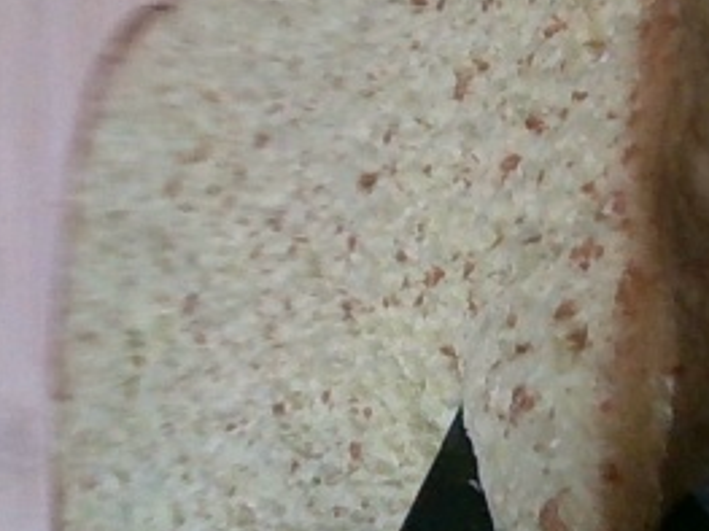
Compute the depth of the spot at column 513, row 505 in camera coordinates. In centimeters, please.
7.8
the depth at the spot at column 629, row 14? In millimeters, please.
79
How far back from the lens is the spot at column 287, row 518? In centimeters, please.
13.4
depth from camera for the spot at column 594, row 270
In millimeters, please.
75
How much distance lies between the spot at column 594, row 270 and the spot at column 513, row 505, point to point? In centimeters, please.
1.8
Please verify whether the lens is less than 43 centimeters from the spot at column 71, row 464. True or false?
true
